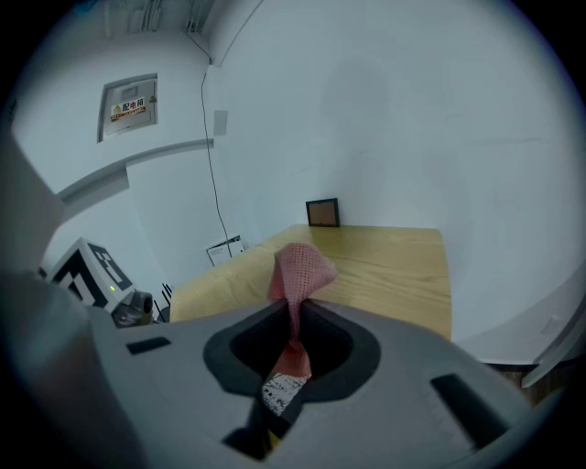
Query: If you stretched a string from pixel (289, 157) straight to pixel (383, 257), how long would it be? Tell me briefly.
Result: Around 52.9 cm.
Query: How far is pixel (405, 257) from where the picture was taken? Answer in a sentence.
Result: Its depth is about 24.6 cm.
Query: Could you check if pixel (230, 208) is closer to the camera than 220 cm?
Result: yes
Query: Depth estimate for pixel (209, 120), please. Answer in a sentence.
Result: I'd say 78.0 cm.
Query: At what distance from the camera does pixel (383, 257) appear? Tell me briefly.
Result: Somewhere near 27.2 cm.
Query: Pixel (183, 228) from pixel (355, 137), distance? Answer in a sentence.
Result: I'd say 112.7 cm.
